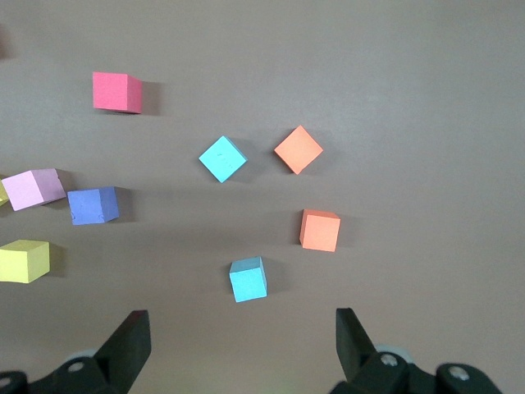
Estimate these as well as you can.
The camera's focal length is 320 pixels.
Query: Which object has less sideways clearance from the picture's left border, the orange cube @ [320, 227] or the light blue block @ [223, 158]?
Result: the light blue block
Query: Which direction, right or left from the camera's perspective, does the orange cube @ [320, 227] travel if someone pushes it directly toward the light blue block @ [223, 158]?
Result: left
